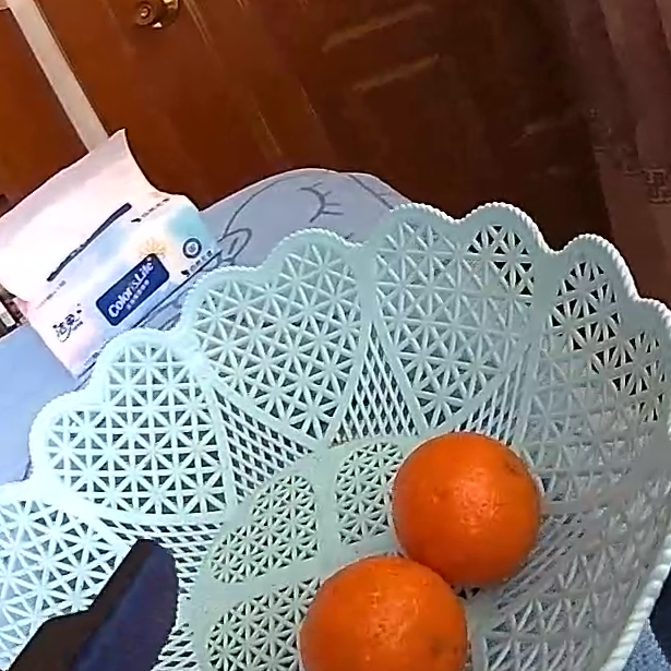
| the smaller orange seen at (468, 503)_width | 0.036 metres |
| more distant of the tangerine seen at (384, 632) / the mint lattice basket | the mint lattice basket |
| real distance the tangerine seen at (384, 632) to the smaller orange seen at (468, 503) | 0.038 metres |
